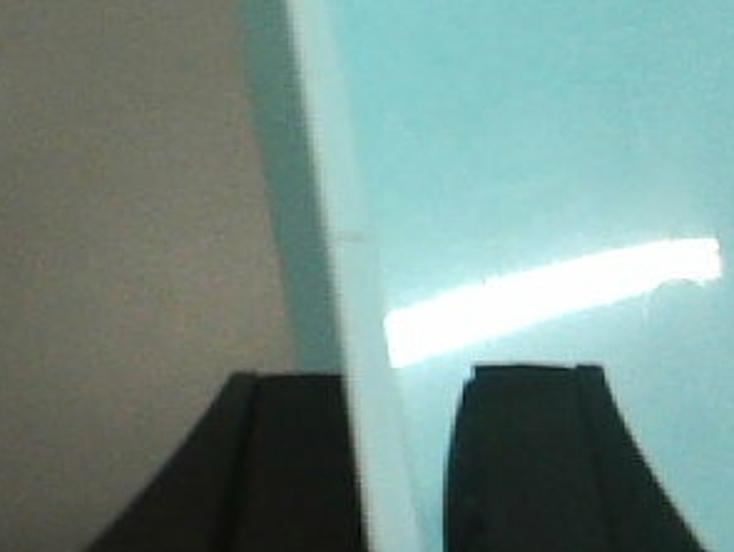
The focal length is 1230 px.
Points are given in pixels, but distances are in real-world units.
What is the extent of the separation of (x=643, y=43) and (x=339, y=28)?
0.054 m

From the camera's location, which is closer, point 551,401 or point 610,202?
point 551,401

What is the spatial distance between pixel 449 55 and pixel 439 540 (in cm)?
8.0

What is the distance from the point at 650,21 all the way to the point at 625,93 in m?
0.015

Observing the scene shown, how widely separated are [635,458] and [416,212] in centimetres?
11.3

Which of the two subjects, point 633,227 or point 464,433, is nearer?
point 464,433

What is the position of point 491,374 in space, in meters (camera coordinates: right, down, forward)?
(0.011, 0.008, 0.108)

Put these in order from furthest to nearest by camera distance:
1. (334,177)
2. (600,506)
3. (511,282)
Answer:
(511,282), (334,177), (600,506)

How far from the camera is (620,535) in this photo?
0.090 meters

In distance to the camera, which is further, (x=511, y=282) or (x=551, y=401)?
(x=511, y=282)

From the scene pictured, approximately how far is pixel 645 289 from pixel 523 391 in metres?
0.100

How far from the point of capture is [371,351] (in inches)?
4.08

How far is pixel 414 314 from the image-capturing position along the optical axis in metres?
0.208

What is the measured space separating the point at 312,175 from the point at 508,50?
0.101m

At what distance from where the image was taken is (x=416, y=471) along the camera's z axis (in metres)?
0.201

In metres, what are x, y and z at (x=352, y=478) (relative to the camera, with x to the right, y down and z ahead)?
(-0.001, 0.016, 0.100)

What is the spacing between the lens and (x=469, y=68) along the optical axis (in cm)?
21.0

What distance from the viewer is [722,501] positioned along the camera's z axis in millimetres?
199

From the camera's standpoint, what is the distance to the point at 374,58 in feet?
0.704

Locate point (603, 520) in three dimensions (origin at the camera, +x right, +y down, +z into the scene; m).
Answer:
(0.017, 0.017, 0.092)

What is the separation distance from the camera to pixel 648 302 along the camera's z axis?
0.200 metres

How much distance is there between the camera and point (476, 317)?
0.201 metres

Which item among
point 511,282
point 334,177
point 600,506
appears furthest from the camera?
point 511,282
